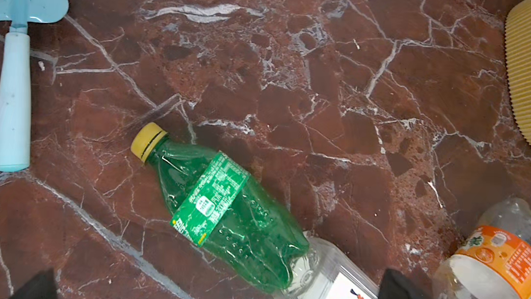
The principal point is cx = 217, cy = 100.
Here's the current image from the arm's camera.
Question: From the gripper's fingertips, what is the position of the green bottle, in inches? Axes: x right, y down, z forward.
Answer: (0.5, 1.4, 6.5)

